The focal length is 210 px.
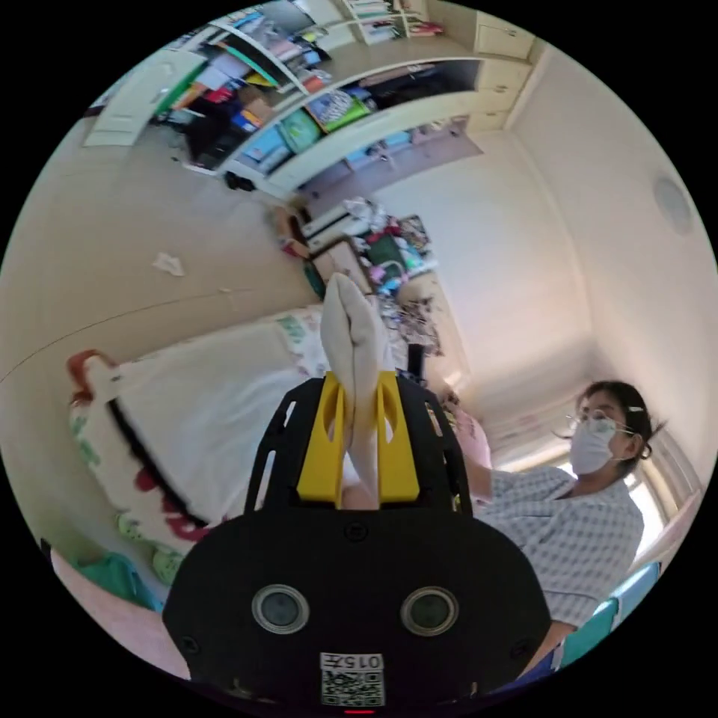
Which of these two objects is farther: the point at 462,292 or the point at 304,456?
the point at 462,292

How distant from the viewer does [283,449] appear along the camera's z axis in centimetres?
7.2

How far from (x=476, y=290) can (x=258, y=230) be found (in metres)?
2.19

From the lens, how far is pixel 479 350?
7.390 feet

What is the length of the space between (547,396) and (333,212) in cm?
333.1

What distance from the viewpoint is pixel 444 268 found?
2.04 metres

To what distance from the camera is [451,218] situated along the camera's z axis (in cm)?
180.5

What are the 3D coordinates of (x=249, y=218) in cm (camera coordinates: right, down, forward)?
(-87.8, -113.3, 124.9)

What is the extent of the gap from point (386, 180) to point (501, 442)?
322.3 cm

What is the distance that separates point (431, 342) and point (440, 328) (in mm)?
326

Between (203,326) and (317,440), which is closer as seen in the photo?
(317,440)

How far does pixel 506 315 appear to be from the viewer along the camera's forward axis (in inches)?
79.76

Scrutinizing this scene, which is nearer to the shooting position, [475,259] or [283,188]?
[283,188]

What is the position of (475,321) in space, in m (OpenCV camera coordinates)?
(1.280, -0.480, 2.155)

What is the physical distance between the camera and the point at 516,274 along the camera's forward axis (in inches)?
72.25

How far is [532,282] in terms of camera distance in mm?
1810

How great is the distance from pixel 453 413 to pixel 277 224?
8.365 ft

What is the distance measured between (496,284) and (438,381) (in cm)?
130.8

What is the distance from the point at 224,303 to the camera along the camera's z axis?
91.8 cm

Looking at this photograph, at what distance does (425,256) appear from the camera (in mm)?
1982

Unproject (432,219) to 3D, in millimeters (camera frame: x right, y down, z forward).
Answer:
(753, -1554, 1865)

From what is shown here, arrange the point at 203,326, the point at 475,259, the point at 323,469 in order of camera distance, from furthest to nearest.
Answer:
the point at 475,259
the point at 203,326
the point at 323,469

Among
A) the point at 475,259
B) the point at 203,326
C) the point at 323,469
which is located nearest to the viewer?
the point at 323,469
